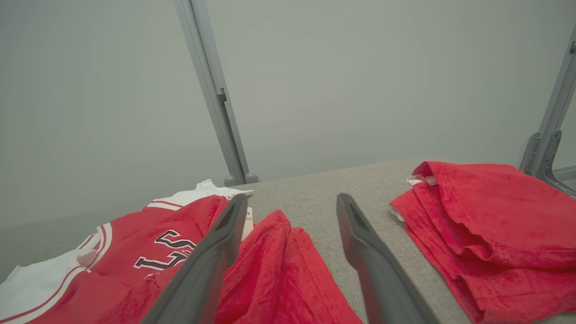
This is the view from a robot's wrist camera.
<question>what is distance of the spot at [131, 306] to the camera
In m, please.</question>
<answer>0.167m</answer>
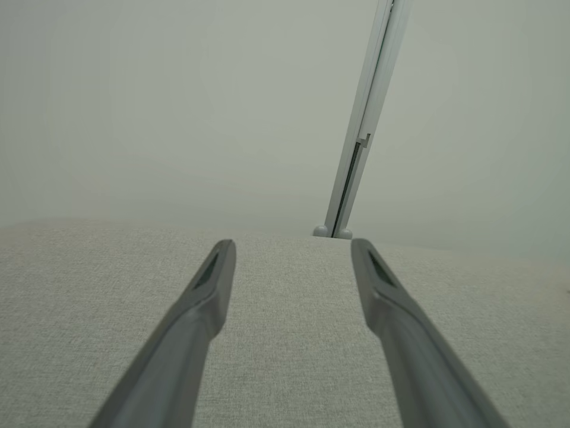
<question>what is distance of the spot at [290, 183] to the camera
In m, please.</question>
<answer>0.737m</answer>
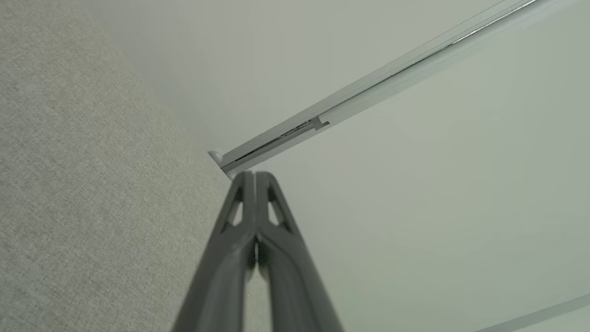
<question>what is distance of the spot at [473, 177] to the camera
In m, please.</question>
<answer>0.880m</answer>
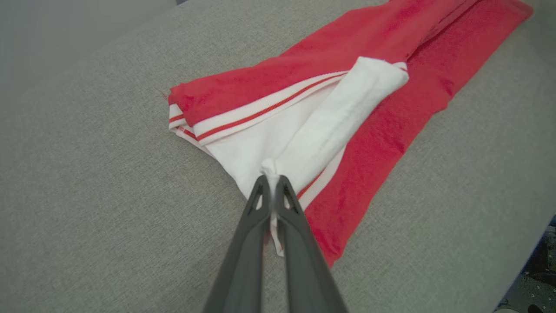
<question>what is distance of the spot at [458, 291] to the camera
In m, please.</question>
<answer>0.157m</answer>
